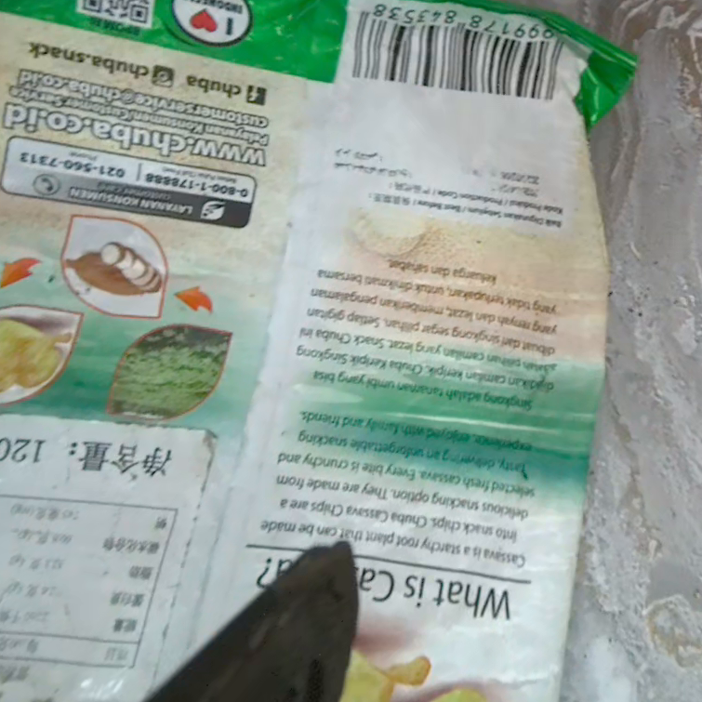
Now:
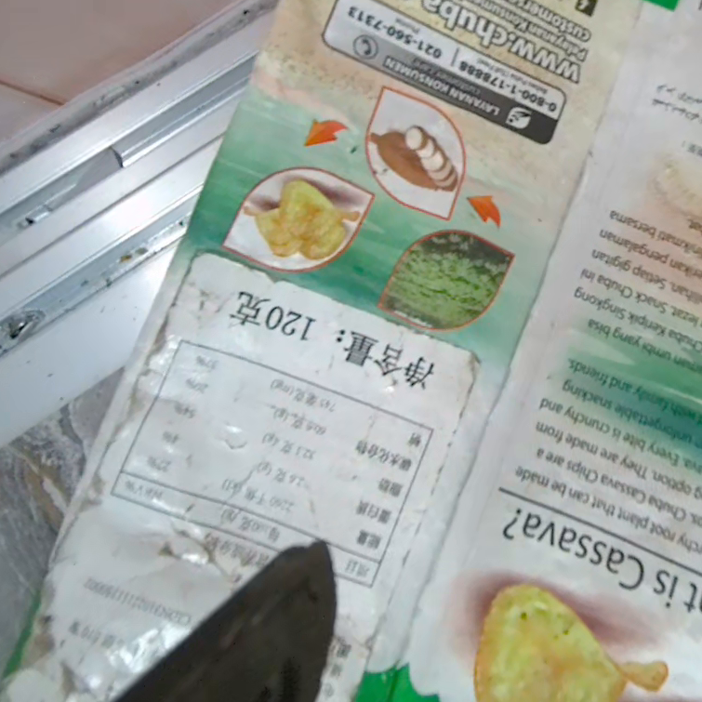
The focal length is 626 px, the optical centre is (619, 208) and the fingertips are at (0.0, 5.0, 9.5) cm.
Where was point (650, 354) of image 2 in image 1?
[375, 388]
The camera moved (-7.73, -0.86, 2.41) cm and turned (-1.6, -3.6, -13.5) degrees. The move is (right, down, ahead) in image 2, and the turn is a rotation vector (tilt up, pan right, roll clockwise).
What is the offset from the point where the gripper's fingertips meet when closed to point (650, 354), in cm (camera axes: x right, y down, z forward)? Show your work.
Same point in image 1: (375, 388)
Lens distortion: small
Corrected for the turn = (375, 388) rotated by (1.6, 3.6, 13.5) degrees = (388, 310)
Shift in x = 388 - 650 = -262 px
Pixels from centre = 388 - 619 = -231 px
Depth = (focal length × move right - pixels from centre × move ahead) / shift = (626 × (-7.73) - (-231) × 2.41) / (-262) = (-4838.98 - (-556.71)) / (-262) = -4282.27 / (-262) = 16.3 cm
Right of the camera ≈ 0.8 cm
Down from the camera ≈ 3.6 cm
Offset = (right, down, depth) - fingertips = (0.8, 3.6, 16.3) - (0.0, 5.0, 9.5) = (0.8, -1.4, 6.8) cm
Between the fingers? no
